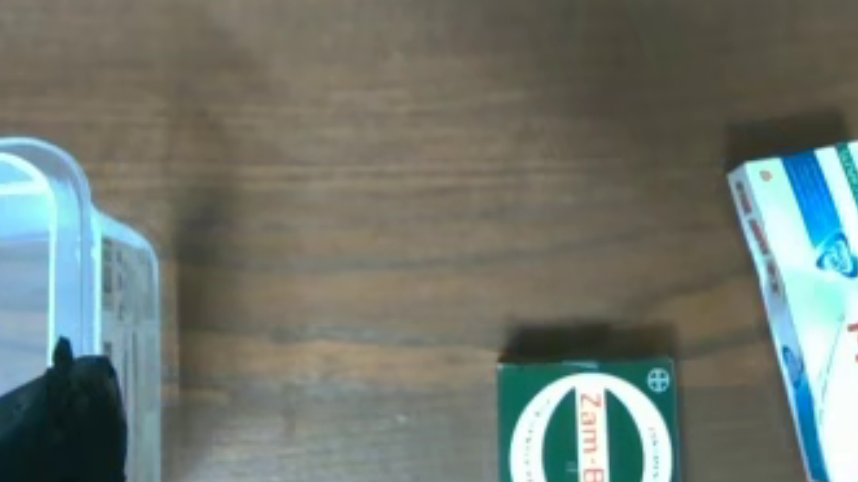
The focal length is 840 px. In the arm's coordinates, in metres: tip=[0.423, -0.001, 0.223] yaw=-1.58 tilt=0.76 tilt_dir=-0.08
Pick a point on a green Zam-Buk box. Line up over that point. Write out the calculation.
Green Zam-Buk box: pixel (587, 413)
Spot straight below the gripper: (491, 415)
Offset right in the picture ≈ 0.032 m
Offset up in the picture ≈ 0.001 m
Picture right, in the arm's axes = (cos(yaw), sin(yaw)) = (cos(-1.58), sin(-1.58)) = (-0.009, -1.000)
Picture up, in the arm's axes = (-sin(yaw), cos(yaw)) = (1.000, -0.009)
Move = offset right × picture right + offset up × picture up = 0.032 × (-0.009, -1.000) + 0.001 × (1.000, -0.009) = (0.001, -0.032) m
Goal = tip + move = (0.423, -0.001) + (0.001, -0.032) = (0.424, -0.033) m
Distance to move = √(0.001² + (-0.032)²) = 0.032 m
Lined up before the move (within 0.02 m)? 0.032 ≥ 0.02, so no
